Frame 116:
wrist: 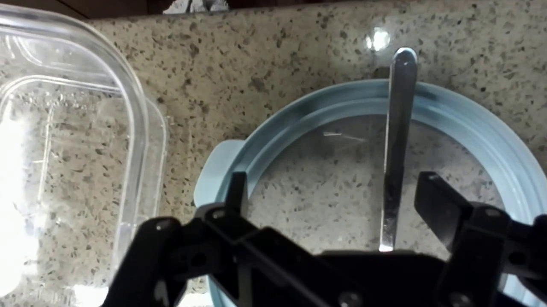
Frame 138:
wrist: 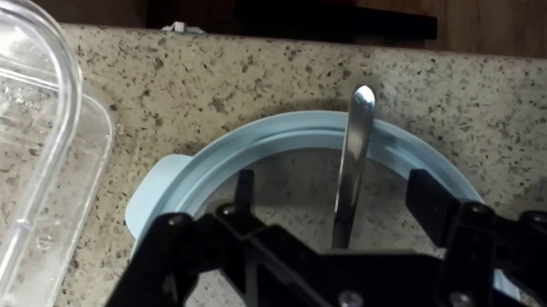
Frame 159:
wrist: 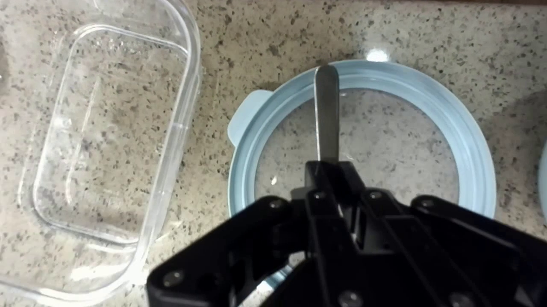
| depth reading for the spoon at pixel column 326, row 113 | 7.0 in. |
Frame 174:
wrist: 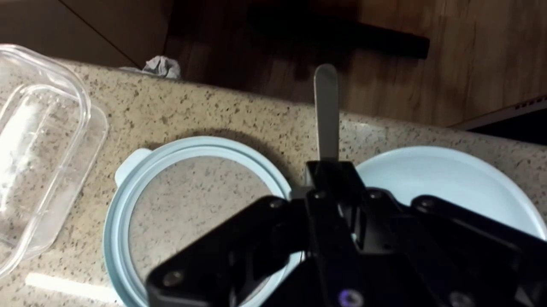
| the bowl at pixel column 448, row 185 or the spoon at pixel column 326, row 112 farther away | The bowl. |
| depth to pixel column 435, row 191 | 10.3 in. |
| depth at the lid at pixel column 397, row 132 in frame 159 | 9.0 in. |
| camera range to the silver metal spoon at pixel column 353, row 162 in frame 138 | 6.0 in. |
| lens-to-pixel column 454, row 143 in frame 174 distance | 12.5 in. |
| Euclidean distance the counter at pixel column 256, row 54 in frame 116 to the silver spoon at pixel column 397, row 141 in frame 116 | 3.5 in. |
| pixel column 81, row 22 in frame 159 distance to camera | 9.4 in. |
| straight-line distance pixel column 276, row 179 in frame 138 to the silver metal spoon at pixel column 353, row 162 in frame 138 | 1.6 in. |
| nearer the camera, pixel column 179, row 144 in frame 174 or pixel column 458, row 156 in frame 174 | Pixel column 458, row 156 in frame 174. |
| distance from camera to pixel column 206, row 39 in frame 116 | 7.0 in. |
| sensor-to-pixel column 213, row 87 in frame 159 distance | 9.3 in. |
